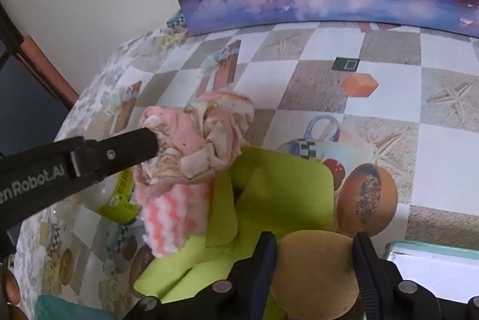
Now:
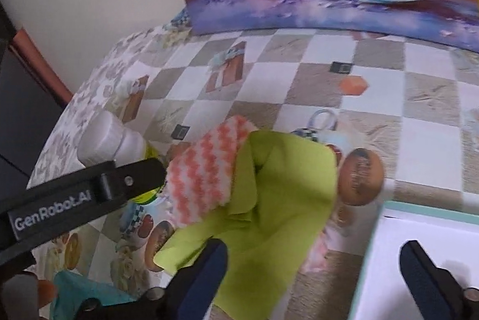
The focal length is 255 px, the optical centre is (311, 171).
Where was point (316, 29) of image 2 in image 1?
[318, 22]
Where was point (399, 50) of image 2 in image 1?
[414, 42]
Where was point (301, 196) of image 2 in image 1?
[290, 228]
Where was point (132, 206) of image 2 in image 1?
[118, 226]
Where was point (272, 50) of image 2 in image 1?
[268, 47]
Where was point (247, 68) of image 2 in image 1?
[240, 69]
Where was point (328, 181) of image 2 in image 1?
[323, 208]
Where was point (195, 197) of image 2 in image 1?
[170, 224]
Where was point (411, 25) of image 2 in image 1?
[426, 13]
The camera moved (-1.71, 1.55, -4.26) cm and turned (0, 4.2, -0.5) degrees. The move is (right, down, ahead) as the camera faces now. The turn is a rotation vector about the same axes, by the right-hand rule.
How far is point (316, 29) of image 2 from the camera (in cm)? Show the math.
Match in image 1: (318, 22)
Lens distortion: too large to triangulate
Depth by eye ≈ 32.4 cm
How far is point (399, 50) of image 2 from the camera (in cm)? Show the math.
Match in image 1: (414, 42)
Lens distortion: too large to triangulate
Depth by eye ≈ 27.9 cm
